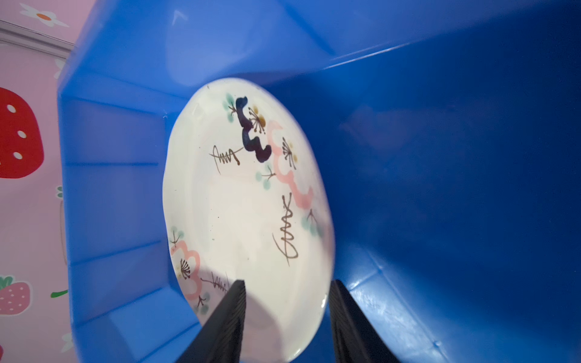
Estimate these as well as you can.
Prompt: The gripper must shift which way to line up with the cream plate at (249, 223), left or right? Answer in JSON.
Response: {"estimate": "left"}

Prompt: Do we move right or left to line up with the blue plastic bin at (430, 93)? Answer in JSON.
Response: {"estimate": "right"}

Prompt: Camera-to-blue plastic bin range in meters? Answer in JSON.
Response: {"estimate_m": 0.094}

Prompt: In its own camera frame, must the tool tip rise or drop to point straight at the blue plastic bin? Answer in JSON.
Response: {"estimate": "up"}

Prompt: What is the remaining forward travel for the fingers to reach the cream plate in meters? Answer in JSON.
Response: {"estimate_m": 0.066}

